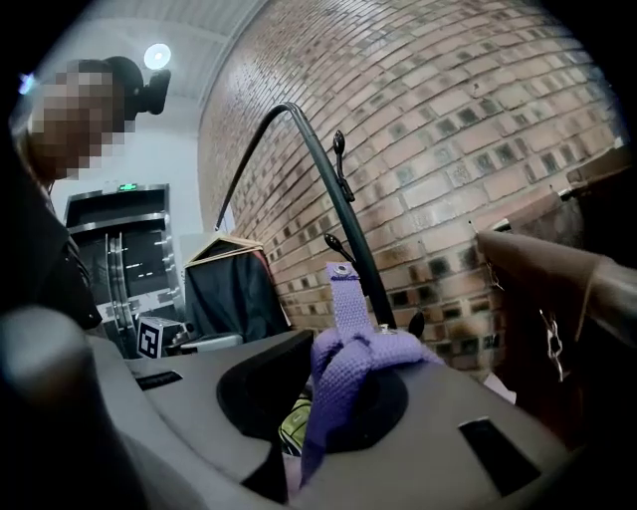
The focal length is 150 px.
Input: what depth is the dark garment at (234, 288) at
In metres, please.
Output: ~0.705 m.
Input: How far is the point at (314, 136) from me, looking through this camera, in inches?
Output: ~9.3 in.
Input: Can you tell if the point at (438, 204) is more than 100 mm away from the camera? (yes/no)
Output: Yes.
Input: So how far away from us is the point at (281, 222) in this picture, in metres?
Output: ~0.693 m.
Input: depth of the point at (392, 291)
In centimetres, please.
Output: ~40.6 cm.
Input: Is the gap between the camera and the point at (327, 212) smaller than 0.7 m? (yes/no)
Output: Yes.
